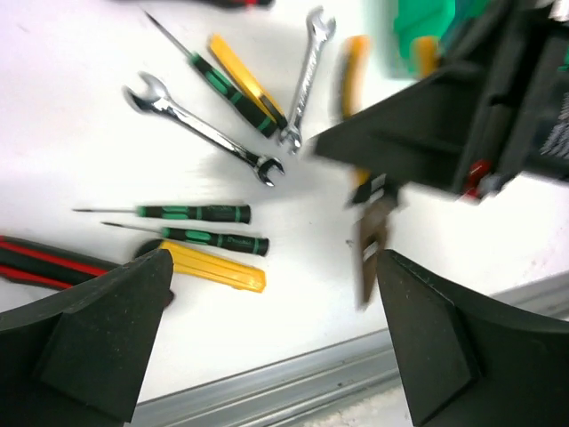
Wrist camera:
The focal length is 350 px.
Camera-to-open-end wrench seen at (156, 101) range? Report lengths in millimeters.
293
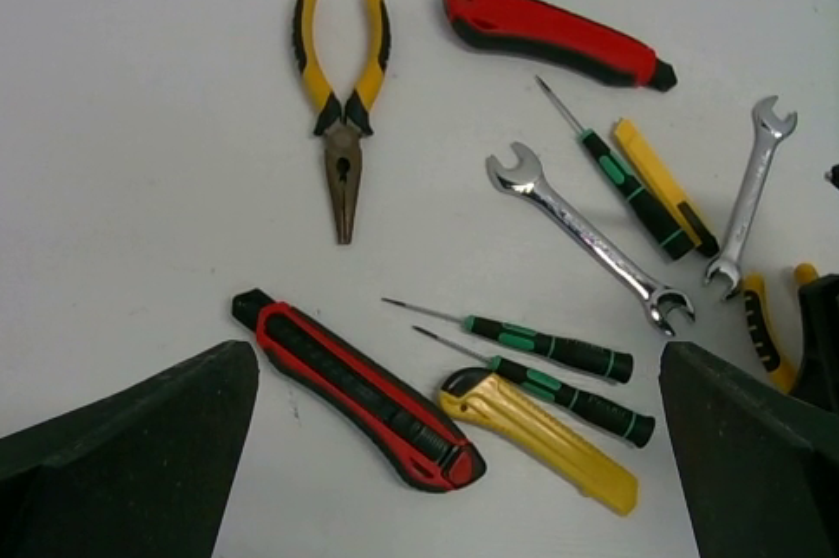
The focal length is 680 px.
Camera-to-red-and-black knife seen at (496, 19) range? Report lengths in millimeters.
409
